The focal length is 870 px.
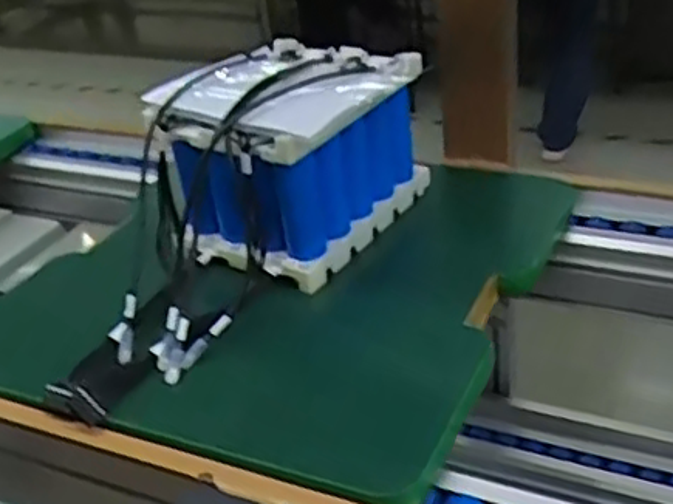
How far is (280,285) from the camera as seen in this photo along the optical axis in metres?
0.838

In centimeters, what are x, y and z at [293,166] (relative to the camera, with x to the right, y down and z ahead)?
(-3.9, -7.7, 78.2)

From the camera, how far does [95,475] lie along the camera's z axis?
2.359 feet

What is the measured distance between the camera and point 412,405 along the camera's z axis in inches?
27.87

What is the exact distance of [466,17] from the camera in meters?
0.962

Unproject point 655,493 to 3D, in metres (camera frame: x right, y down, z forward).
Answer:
(0.403, 0.307, 1.083)

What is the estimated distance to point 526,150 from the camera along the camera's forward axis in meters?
2.892

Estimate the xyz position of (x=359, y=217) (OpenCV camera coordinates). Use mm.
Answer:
(24, -36, 884)

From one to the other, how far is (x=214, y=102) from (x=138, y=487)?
0.369 m

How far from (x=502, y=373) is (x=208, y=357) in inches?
23.72

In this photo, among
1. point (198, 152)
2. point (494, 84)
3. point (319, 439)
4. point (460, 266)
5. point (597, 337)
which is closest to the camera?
point (319, 439)

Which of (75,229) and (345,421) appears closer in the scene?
(345,421)

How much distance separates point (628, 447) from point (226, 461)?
2.216 feet

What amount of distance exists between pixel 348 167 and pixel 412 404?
25.3 centimetres

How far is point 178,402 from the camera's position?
73.2cm

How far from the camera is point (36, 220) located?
1.309m

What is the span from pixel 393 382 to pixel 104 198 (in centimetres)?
65.5

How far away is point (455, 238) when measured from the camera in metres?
0.944

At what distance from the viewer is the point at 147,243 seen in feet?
2.855

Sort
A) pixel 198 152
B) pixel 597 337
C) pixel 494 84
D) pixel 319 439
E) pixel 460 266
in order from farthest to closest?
pixel 597 337
pixel 494 84
pixel 460 266
pixel 198 152
pixel 319 439

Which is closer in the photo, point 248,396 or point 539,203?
point 248,396

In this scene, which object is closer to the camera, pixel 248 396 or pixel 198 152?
pixel 248 396

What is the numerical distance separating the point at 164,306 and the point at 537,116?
228.7cm
